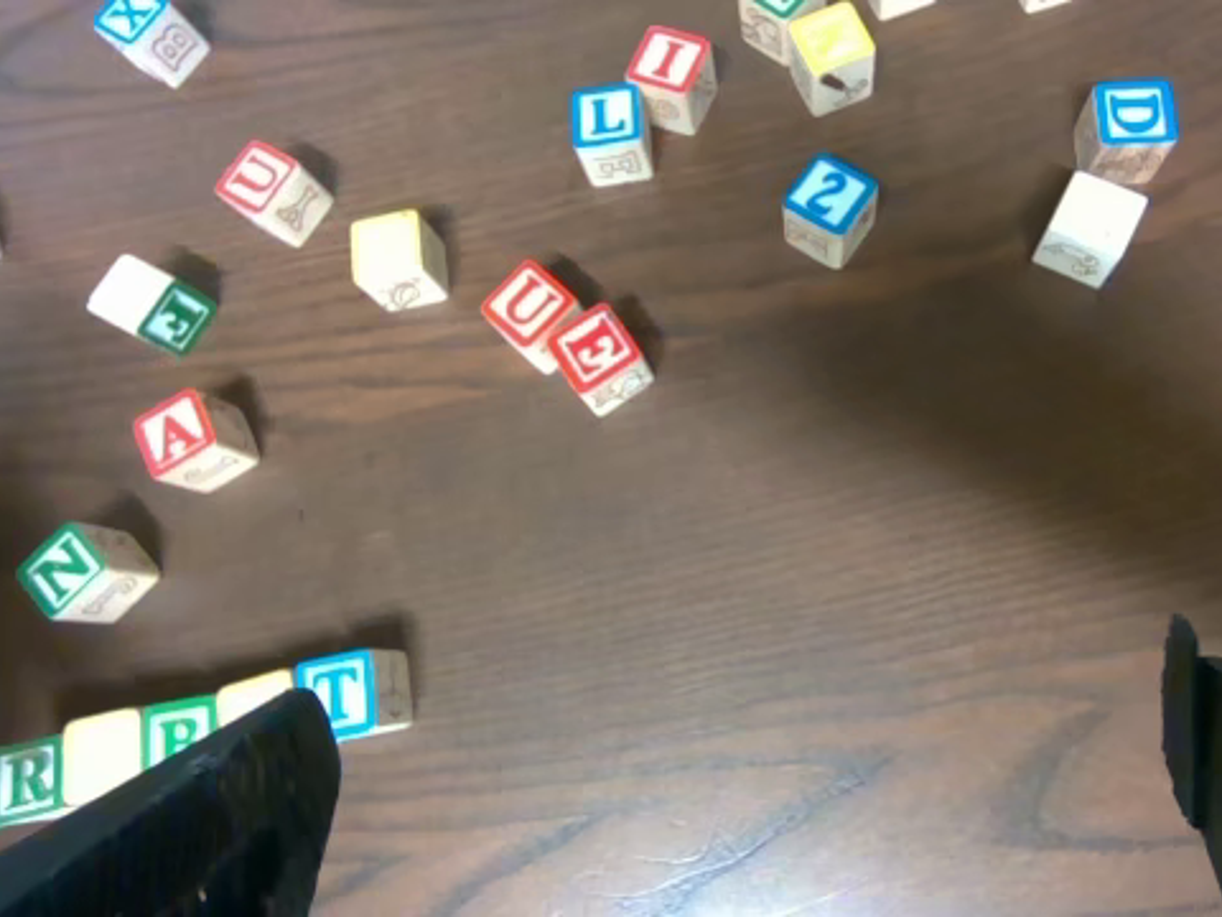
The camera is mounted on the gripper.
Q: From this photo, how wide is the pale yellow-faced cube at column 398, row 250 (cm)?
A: Probably around 3.9 cm.
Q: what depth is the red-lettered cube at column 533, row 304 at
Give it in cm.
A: 33.8 cm.
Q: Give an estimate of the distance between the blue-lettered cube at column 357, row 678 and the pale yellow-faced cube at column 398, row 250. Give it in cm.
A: I'd say 17.6 cm.
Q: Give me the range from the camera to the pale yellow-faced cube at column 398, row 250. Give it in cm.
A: It's 35.1 cm away.
